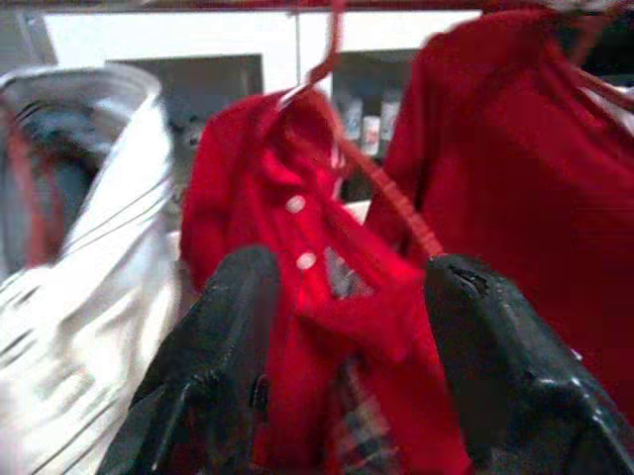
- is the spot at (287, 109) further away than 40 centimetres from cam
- no
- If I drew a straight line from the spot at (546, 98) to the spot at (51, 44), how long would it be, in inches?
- 24.7 inches
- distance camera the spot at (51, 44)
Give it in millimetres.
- 559 millimetres
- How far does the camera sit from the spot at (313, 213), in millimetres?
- 284 millimetres
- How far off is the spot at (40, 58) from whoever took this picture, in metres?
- 0.562 metres
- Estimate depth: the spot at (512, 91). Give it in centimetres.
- 31.7 centimetres
